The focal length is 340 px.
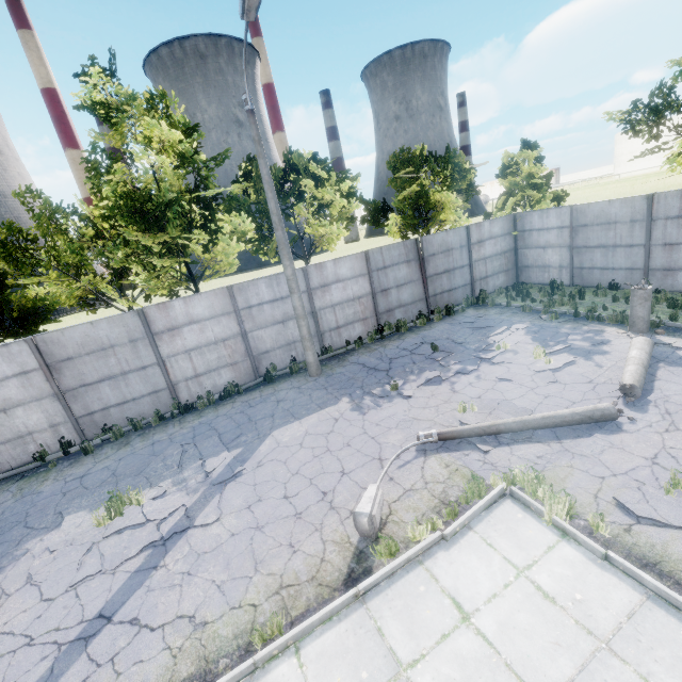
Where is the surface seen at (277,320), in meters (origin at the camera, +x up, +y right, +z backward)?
(0.80, -2.45, -13.18)

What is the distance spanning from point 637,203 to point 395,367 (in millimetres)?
11432

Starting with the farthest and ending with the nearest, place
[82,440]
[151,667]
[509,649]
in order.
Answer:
[82,440]
[151,667]
[509,649]

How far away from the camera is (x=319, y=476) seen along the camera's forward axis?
7.31 metres

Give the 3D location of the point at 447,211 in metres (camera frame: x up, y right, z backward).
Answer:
(7.45, 6.10, -19.62)

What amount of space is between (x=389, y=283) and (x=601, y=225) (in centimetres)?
918

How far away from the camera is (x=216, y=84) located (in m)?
68.1

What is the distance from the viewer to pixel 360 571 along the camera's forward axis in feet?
16.9

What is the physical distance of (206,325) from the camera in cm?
1205

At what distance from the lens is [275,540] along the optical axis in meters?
5.98

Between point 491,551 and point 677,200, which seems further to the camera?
point 677,200

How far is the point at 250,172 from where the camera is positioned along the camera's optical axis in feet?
63.1

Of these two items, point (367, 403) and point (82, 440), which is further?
point (82, 440)

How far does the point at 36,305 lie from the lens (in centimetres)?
1331

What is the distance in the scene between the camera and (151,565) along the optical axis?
19.7ft

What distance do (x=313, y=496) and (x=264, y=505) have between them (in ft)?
3.30

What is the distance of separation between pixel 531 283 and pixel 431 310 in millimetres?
5640

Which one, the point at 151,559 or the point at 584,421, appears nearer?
the point at 151,559

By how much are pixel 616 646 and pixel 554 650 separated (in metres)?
0.65

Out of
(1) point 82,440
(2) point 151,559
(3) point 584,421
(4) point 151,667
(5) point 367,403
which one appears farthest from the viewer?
(1) point 82,440

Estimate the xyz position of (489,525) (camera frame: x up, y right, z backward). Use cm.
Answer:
(-294, 236, -542)

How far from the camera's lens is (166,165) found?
1165 cm

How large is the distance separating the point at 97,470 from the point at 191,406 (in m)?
3.15
